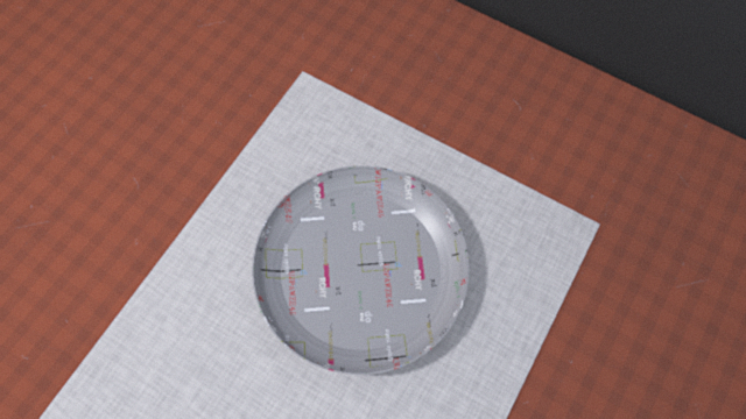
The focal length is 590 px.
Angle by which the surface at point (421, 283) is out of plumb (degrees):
90
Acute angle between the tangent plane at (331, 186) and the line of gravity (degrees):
55
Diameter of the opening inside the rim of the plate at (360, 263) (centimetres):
18
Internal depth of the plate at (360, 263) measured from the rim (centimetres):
2
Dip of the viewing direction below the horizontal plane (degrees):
68
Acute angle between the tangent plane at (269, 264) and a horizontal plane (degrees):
33
